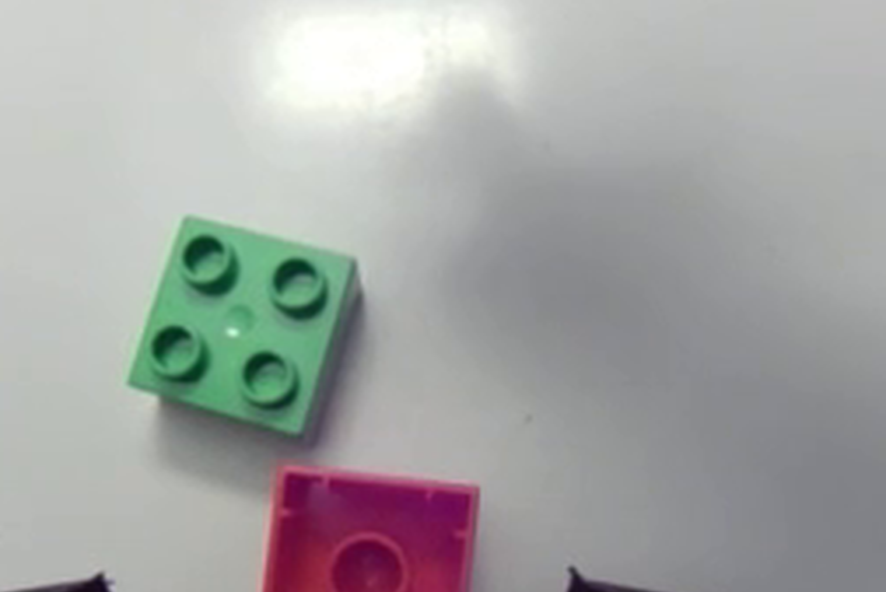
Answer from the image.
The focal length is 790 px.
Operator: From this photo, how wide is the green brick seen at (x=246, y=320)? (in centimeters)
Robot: 3.2cm.
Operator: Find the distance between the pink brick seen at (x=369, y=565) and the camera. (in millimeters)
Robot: 124mm.
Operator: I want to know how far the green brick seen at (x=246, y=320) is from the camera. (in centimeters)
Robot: 13.1cm.
